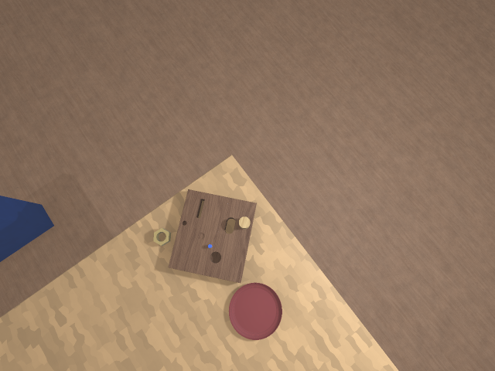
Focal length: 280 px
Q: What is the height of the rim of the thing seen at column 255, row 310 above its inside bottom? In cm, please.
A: 0.9
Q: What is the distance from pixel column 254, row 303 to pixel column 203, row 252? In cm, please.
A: 18.2
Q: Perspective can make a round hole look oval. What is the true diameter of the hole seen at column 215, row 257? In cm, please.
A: 2.8
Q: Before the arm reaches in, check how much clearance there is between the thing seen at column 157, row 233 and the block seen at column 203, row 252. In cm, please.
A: 1.8
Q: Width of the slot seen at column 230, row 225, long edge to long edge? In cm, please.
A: 2.3
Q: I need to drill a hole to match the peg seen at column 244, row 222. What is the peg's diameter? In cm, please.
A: 2.8
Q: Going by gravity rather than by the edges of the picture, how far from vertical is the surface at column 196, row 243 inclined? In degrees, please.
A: 89
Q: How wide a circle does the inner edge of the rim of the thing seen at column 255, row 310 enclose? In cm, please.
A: 13.0
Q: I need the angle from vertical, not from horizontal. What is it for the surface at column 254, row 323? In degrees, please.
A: 90
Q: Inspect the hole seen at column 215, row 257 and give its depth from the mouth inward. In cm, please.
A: 1.8
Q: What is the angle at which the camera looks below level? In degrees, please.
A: 77
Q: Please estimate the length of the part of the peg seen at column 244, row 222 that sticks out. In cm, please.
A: 3.7
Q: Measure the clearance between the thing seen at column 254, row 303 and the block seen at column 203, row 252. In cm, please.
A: 1.0
